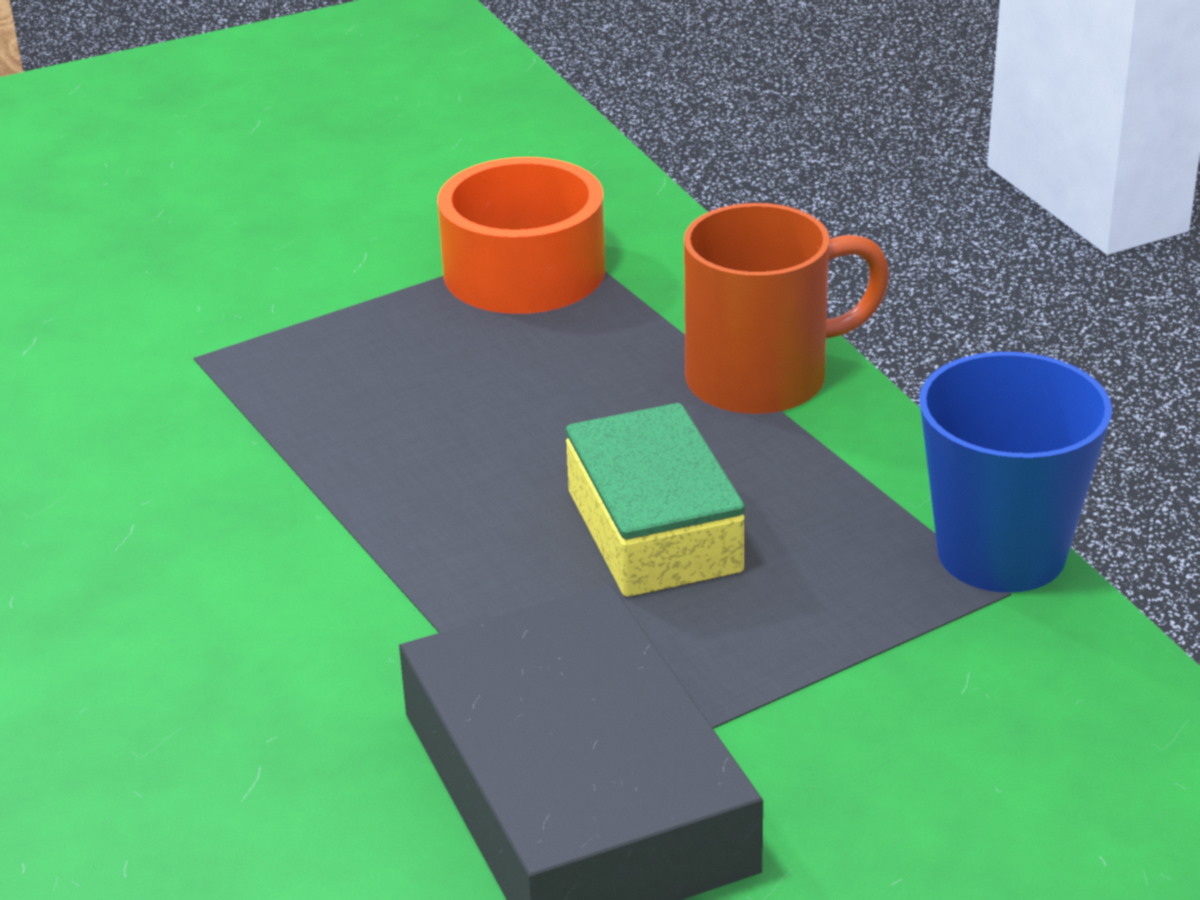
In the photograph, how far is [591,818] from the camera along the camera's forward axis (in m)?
0.868

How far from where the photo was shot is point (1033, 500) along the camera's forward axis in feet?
3.271

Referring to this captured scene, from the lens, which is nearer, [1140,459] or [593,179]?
[593,179]

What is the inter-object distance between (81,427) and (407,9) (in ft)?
1.724

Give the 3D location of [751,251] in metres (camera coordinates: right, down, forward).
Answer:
(0.079, -0.103, 1.187)

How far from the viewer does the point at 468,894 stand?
0.895 metres

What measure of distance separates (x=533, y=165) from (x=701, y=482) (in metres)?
0.310

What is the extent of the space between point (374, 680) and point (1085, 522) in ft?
4.320

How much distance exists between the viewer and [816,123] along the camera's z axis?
289.3 centimetres

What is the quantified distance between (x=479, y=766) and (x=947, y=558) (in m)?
0.266

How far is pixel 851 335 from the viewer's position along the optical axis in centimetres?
247.8

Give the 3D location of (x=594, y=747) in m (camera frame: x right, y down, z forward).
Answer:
(-0.002, 0.117, 0.900)

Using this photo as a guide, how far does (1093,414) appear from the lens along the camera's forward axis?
1.024 metres

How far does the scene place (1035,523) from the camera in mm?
1007

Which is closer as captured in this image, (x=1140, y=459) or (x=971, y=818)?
(x=971, y=818)

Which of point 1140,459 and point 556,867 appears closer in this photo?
point 556,867

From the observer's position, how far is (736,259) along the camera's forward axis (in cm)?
118.9
